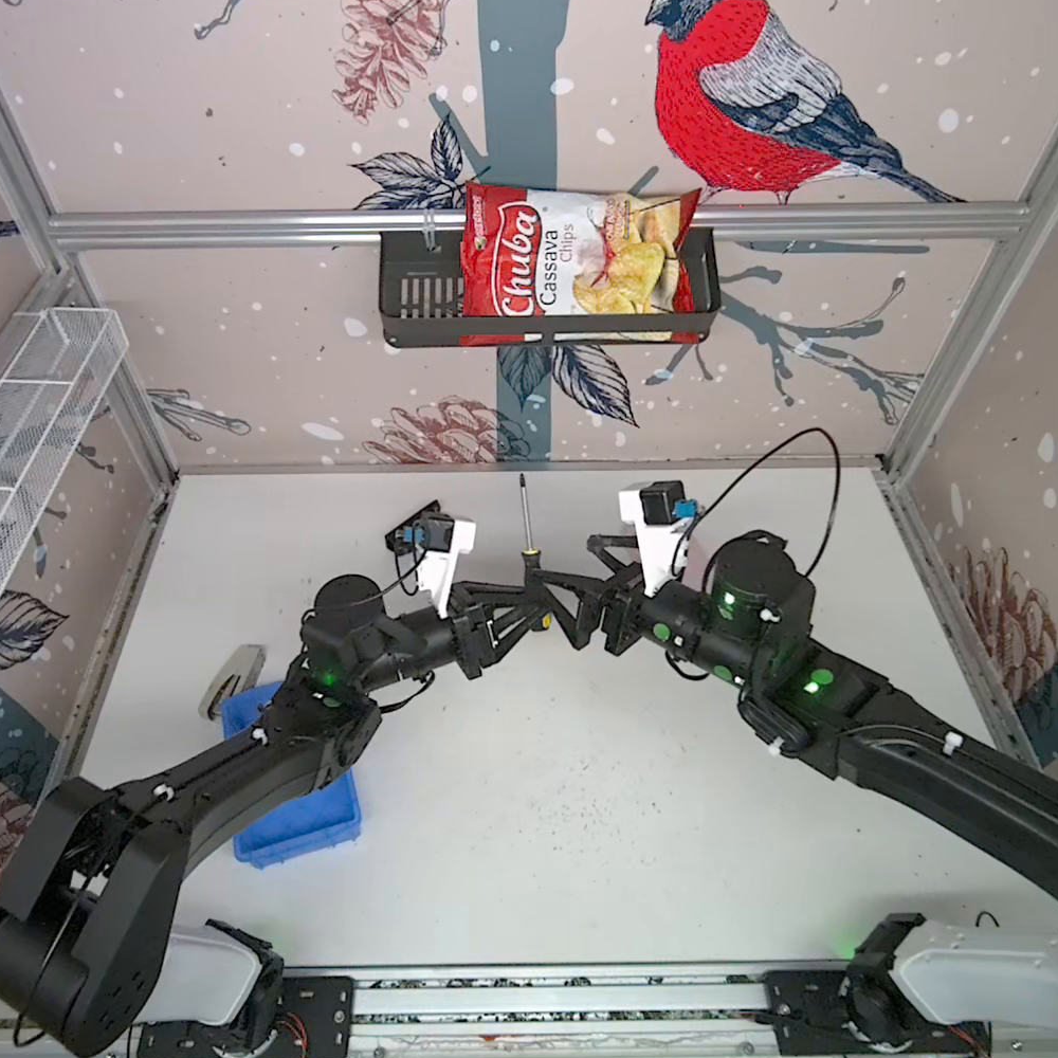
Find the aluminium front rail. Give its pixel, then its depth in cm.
(727, 1021), 75.9 cm
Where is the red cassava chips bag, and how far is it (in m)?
(527, 253), 0.892 m
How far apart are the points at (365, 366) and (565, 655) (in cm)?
63.2
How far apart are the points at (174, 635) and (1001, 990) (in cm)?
96.2
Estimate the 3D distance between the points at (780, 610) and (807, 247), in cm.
65.9
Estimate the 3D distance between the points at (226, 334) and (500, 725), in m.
0.660
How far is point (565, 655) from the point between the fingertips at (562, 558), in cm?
10.3
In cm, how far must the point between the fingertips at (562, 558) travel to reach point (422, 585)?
13.4
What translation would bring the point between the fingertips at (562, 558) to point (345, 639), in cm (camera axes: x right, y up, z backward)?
-18.3, -6.1, 11.5
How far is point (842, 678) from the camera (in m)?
0.571
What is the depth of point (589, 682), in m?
0.986
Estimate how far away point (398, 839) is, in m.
0.859
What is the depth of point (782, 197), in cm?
95.3
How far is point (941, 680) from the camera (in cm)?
100.8
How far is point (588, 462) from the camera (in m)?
1.273
